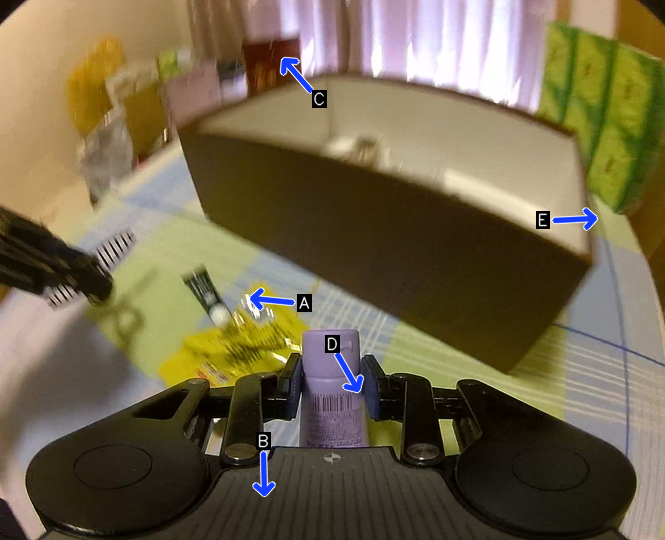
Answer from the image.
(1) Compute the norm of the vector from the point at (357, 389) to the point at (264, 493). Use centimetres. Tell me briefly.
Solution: Roughly 7.9 cm.
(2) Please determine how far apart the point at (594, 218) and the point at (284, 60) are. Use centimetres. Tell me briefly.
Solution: Approximately 55.2 cm.
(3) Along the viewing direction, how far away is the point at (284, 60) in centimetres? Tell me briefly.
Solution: 43.1 cm or so.
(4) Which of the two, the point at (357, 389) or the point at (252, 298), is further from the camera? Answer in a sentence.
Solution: The point at (252, 298) is deeper.
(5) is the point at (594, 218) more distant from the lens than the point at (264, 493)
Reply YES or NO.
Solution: YES.
